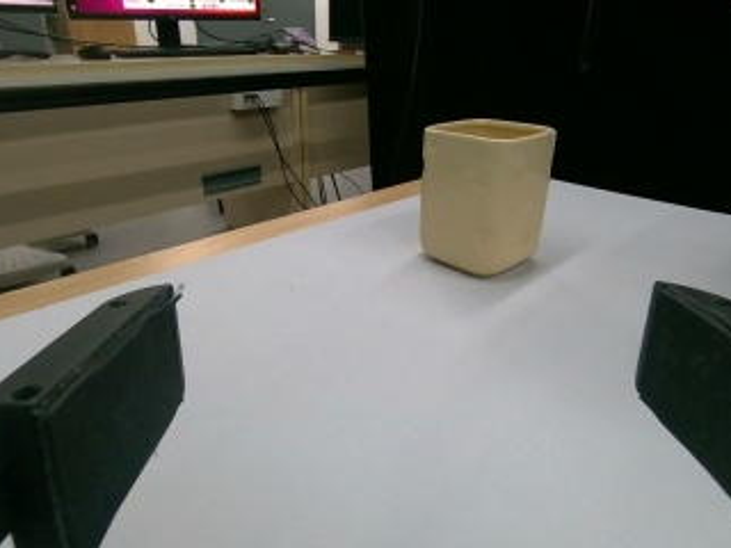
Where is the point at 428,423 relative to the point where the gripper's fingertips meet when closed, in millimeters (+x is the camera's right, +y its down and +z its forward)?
(24, 67, 132)

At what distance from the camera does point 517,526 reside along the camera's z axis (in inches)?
7.64

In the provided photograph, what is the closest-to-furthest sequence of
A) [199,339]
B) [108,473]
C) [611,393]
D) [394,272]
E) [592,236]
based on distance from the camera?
[108,473] → [611,393] → [199,339] → [394,272] → [592,236]

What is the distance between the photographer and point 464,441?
236 mm

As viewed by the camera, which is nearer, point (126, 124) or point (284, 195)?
point (126, 124)

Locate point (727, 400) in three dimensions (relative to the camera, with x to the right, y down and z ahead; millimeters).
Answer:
(55, 19, 76)

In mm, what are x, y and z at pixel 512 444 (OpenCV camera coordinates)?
(69, 80, 234)

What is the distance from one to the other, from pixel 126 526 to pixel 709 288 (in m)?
0.412

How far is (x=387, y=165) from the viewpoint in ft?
5.128

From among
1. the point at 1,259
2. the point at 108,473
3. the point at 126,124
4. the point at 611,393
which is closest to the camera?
the point at 108,473

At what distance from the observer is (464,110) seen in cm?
134.7

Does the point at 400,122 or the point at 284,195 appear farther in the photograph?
the point at 284,195

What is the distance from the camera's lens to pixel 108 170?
1.312m

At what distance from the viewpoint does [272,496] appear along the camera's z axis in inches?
8.10

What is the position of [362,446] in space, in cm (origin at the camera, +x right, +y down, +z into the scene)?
(-0.2, 8.1, 23.2)

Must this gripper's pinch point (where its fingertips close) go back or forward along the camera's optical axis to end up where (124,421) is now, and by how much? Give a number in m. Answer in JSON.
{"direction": "back", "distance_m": 0.041}

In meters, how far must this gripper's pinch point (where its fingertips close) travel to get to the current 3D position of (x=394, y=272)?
0.292

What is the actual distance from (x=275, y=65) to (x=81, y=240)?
1.248 metres

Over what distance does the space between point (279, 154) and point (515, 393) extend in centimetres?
142.2

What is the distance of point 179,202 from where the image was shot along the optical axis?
1482mm

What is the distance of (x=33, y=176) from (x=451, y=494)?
135.2 cm

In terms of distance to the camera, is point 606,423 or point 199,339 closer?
point 606,423

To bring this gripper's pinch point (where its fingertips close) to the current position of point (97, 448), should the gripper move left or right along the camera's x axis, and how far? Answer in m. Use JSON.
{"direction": "left", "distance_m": 0.043}

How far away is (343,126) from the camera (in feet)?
5.790

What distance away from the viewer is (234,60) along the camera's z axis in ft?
4.477

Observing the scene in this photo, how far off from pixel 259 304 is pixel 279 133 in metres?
1.358

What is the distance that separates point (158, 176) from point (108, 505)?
1.486 metres
